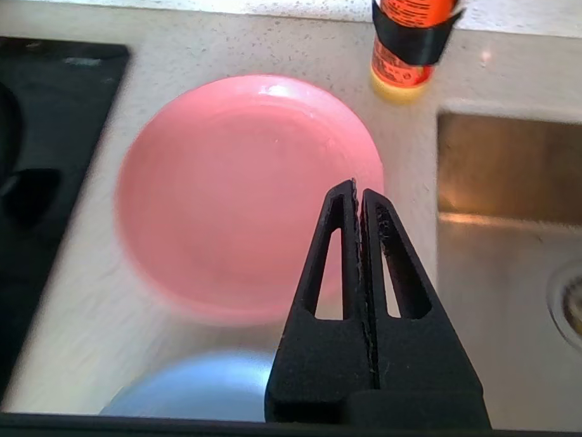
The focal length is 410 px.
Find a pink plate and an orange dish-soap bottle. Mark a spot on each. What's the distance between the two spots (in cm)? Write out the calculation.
Pink plate: at (241, 153), depth ≈ 34.0 cm
Orange dish-soap bottle: at (413, 19), depth ≈ 28.7 cm
Offset in the image plane ≈ 15.6 cm
Depth offset = 34.0 - 28.7 = 5.3 cm
Distance = sqrt(offset in the image plane^2 + depth offset^2) = sqrt(15.6^2 + 5.3^2) = 16.5 cm
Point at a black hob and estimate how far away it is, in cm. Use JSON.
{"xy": [10, 96], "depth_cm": 37.2}
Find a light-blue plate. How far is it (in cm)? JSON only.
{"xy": [210, 388], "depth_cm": 25.9}
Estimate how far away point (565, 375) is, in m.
0.46
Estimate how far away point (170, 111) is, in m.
0.33
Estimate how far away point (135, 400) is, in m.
0.24
